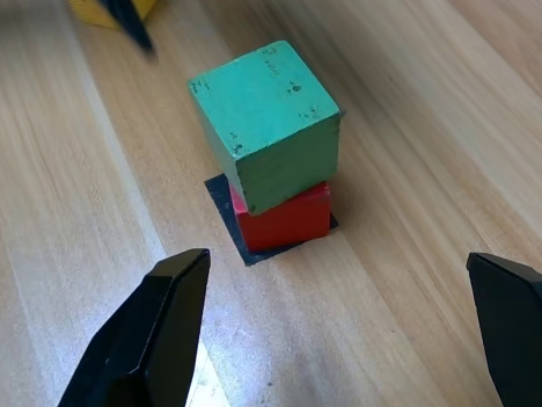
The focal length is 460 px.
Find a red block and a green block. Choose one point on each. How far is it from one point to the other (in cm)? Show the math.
Red block: pixel (298, 220), depth ~ 20.8 cm
Green block: pixel (269, 116), depth ~ 16.4 cm
Gap in the image plane ~ 3.7 cm
Depth gap = 20.8 - 16.4 = 4.4 cm
Distance = sqrt(gap in the image plane**2 + depth gap**2) = sqrt(3.7**2 + 4.4**2) = 5.7 cm
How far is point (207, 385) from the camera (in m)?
0.200
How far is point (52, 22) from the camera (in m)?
0.301
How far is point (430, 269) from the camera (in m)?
0.222
